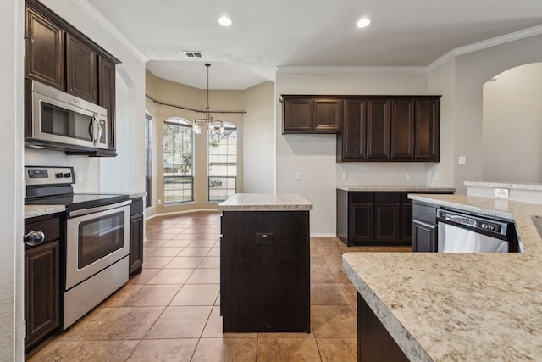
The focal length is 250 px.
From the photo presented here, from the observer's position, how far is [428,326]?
1.39 ft

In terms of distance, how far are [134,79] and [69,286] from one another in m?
3.03

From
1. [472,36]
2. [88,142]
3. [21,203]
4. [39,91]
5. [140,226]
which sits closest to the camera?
[21,203]

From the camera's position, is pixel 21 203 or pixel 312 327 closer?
pixel 21 203

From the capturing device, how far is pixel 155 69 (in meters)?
5.56

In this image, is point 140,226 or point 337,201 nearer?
point 140,226

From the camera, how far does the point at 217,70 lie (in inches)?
222

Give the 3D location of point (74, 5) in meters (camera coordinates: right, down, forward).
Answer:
(-2.07, -1.85, 2.64)

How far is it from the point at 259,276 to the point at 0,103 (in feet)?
5.28

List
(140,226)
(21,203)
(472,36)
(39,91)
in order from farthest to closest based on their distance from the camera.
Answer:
(472,36) → (140,226) → (39,91) → (21,203)

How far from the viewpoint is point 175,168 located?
657 cm

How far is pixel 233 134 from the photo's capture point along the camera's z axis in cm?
709

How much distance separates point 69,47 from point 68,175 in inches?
45.9

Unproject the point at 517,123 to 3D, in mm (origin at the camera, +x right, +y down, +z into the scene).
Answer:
(3795, -885, 3844)

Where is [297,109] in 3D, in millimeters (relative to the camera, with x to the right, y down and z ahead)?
(433, -1156, 4062)

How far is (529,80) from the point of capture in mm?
3805

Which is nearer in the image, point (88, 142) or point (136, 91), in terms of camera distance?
point (88, 142)

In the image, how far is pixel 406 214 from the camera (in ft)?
12.5

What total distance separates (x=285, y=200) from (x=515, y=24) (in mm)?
3758

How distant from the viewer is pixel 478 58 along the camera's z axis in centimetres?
364

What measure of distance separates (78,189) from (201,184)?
4.25 meters

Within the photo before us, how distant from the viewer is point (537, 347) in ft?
1.22

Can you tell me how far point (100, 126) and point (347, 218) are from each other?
3368 millimetres
